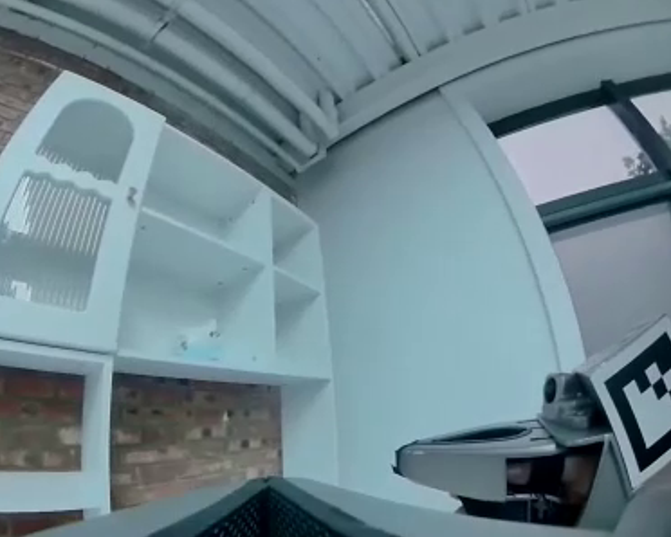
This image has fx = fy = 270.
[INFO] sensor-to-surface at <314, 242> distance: 43.7 inches
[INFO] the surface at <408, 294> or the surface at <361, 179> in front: the surface at <408, 294>
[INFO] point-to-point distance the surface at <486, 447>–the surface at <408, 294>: 41.6 inches
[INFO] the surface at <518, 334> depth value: 35.7 inches
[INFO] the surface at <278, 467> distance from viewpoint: 34.8 inches
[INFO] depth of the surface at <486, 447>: 5.3 inches
